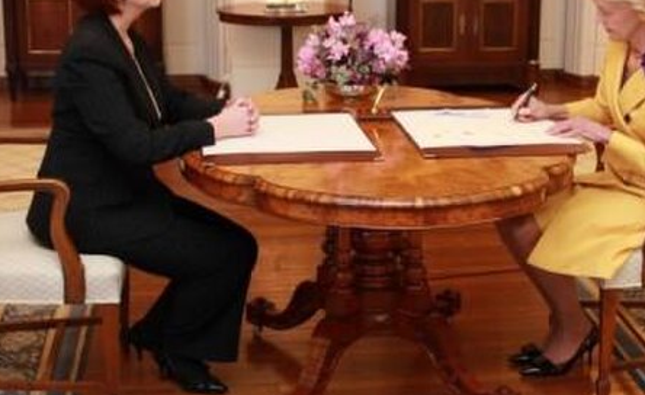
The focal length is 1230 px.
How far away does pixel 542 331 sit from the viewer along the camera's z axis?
3.74m

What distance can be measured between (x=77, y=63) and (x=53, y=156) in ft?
0.90

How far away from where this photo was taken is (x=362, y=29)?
3.50 meters

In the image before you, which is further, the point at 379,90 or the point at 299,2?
the point at 299,2

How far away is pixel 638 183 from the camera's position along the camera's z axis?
3.19 metres

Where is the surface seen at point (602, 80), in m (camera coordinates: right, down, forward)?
(0.77, -0.32, 3.36)

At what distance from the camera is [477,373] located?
11.2ft

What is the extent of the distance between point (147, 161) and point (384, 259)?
0.70 m

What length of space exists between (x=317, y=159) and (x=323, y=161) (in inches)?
0.8

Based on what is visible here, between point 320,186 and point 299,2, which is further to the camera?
point 299,2

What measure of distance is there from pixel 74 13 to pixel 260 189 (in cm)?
515

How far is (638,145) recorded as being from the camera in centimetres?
302

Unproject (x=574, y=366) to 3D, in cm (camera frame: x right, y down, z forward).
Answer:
(71, 47, 344)

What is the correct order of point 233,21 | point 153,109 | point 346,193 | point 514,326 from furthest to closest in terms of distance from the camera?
point 233,21
point 514,326
point 153,109
point 346,193

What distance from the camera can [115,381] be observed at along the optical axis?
3.07 m

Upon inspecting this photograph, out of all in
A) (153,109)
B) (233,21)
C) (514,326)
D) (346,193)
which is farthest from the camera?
(233,21)

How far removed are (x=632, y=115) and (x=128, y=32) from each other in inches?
52.5

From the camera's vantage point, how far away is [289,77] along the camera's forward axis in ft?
21.4

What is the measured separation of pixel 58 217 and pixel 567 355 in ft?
4.71

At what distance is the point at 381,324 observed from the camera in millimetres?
3191

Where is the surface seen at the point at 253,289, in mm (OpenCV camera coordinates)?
(-230, 308, 4112)

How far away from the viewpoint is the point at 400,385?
3.34 metres

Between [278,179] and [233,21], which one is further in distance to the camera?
[233,21]
